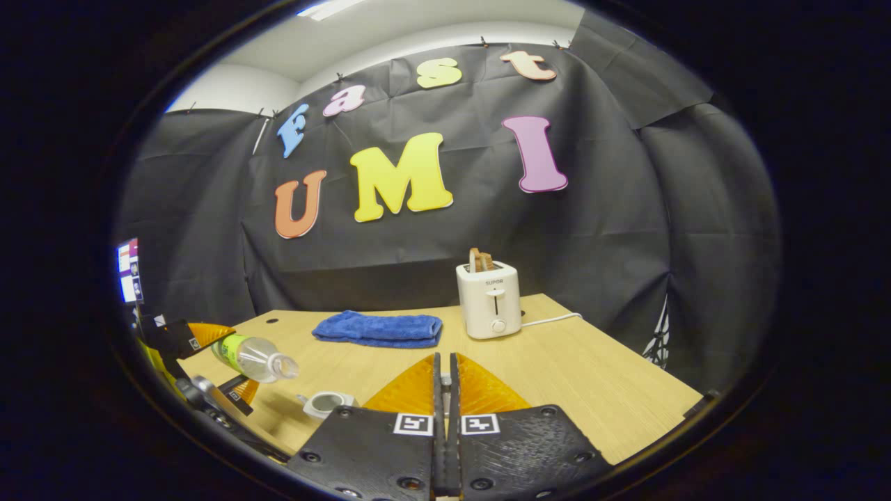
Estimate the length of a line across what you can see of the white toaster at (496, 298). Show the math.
True span ≈ 12.2 cm
Edges: (460, 302), (518, 296)
Span in the image = √((518 - 460)² + (302 - 296)²) = 58 px
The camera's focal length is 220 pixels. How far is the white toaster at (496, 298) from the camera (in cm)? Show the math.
Distance from the camera = focal length × true span / span in the image = 220 × 12.2 / 58 = 46.3 cm
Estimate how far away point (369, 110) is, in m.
0.73
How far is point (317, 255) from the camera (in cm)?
73.1
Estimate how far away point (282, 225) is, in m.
0.77
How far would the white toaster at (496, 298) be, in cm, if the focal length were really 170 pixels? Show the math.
Distance from the camera = focal length × true span / span in the image = 170 × 12.2 / 58 = 35.8 cm
